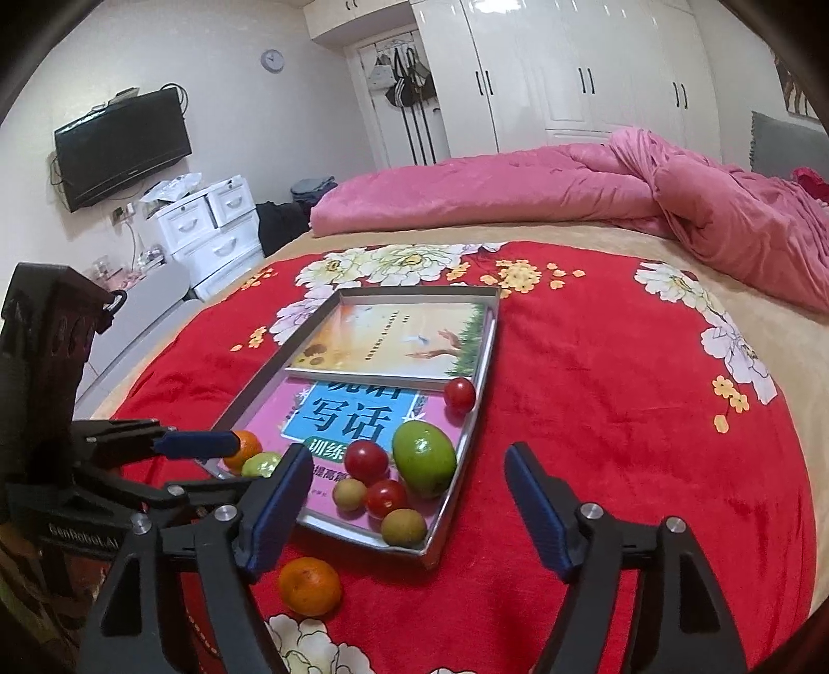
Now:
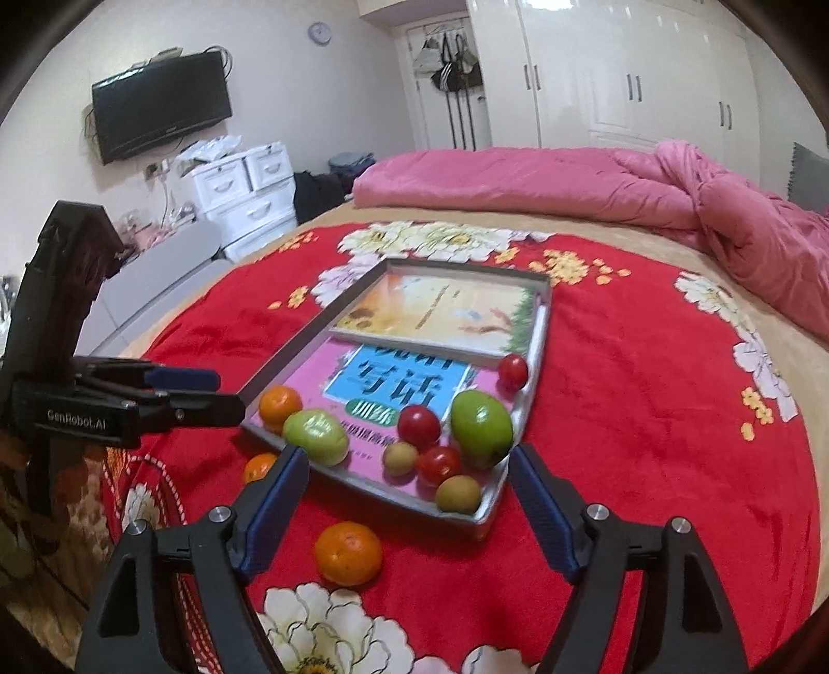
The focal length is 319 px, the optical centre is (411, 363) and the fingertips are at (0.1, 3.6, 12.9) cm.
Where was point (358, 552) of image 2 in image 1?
[316, 585]
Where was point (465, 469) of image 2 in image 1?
[410, 501]
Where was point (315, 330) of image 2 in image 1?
[272, 370]
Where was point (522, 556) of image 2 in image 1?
[471, 581]
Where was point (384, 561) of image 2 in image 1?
[343, 592]
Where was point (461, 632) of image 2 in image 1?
[418, 656]
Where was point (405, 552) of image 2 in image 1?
[361, 584]
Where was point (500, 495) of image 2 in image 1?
[444, 524]
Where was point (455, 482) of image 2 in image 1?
[397, 516]
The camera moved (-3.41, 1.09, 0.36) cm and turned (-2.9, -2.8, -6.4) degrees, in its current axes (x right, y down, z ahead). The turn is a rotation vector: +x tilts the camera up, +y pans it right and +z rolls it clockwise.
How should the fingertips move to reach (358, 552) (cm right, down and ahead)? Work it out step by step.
Same point in image 1: (316, 585)
Lens distortion: too large to triangulate
Estimated depth ≈ 15.5 cm
Right of the camera ≈ -2.9 cm
Down from the camera ≈ 10.7 cm
Offset = (right, down, depth) - fingertips = (-2.9, 10.7, 15.5) - (0.1, 3.6, 12.9) = (-3.0, 7.1, 2.6) cm
Between the fingers? no
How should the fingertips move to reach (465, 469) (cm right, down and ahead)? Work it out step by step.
Same point in image 1: (410, 501)
Lens distortion: small
Without the rotation = (410, 501) rotated by (2.9, 2.8, 6.4) degrees = (411, 482)
Parallax in x = 411 - 465 = -54 px
Pixels from centre = 411 - 411 = 0 px
Depth = (focal length * move right - pixels from centre * move ahead) / parallax = (319 * (-3.41) - 0 * 0.36) / (-54) = (-1087.79 - 0) / (-54) = -1087.79 / (-54) = 20.1 cm
Right of the camera ≈ 3.6 cm
Down from the camera ≈ 7.1 cm
Offset = (right, down, depth) - fingertips = (3.6, 7.1, 20.1) - (0.1, 3.6, 12.9) = (3.5, 3.5, 7.2) cm
Between the fingers? no
